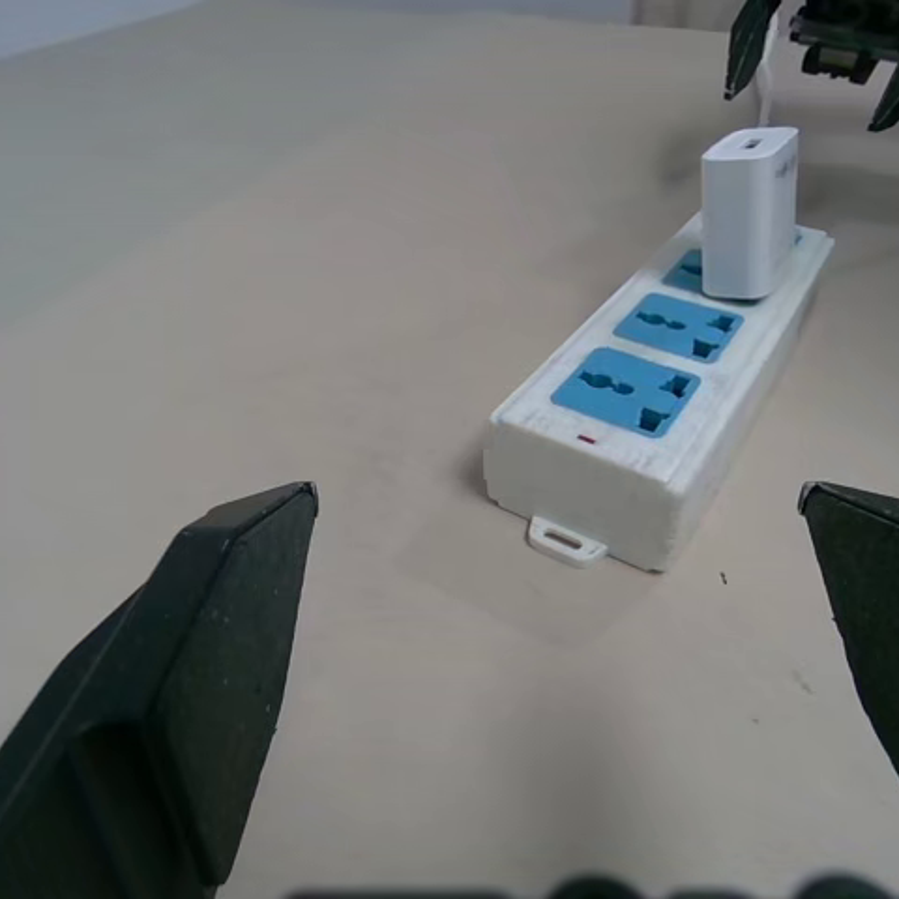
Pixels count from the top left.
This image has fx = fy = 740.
To move the white charger onto the spot of the power strip by the shortest path, which way does it go in the image, left or right? Left.
Exchanging the power strip with the white charger, does the white charger travel toward the image's left or right side? Left.
